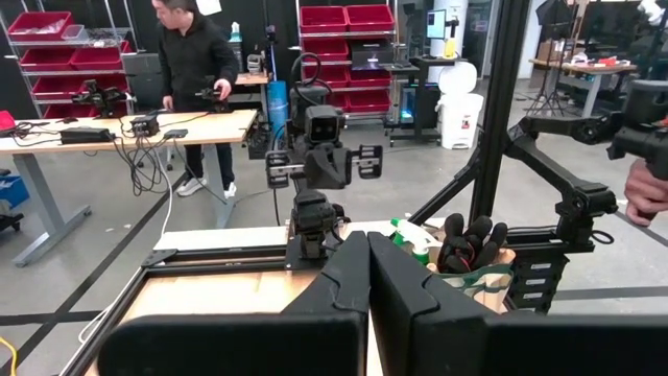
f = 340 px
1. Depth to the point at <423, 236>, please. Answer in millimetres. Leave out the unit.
579
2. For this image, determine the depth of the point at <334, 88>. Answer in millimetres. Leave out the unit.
4349
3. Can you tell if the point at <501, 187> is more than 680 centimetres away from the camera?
Nope.
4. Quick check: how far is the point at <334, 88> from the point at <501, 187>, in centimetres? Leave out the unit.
239.3
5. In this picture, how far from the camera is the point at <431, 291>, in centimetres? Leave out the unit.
6.6
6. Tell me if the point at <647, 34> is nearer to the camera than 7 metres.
Yep.
